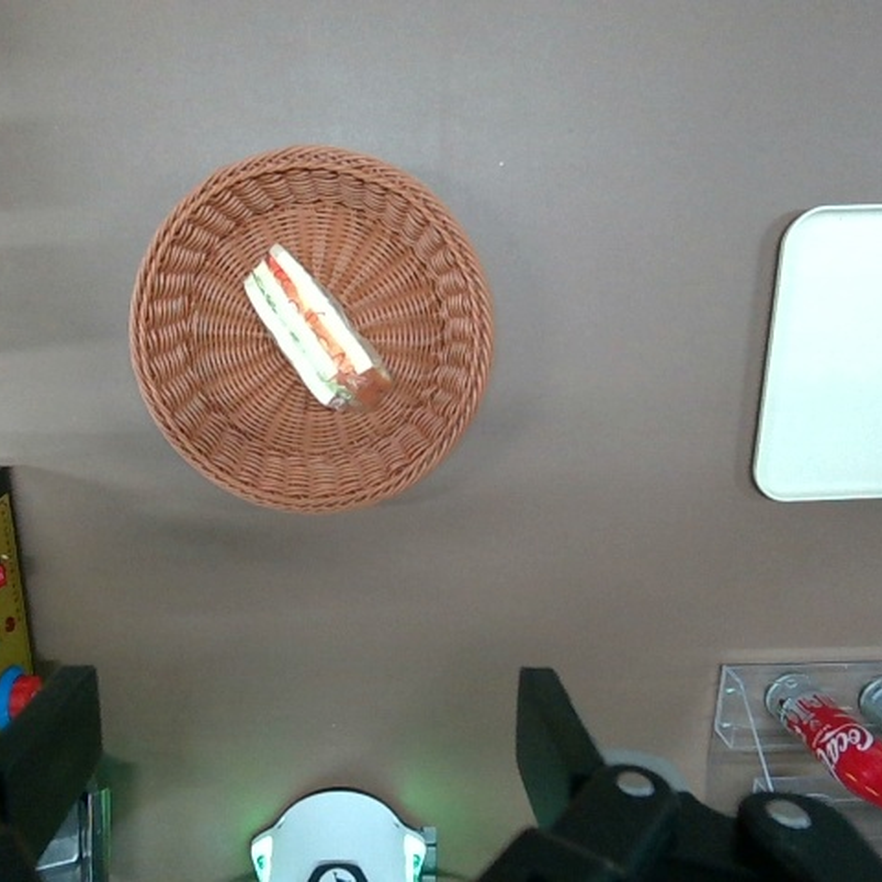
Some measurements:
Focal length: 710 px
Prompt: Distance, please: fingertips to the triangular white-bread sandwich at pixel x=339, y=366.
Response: Around 365 millimeters.

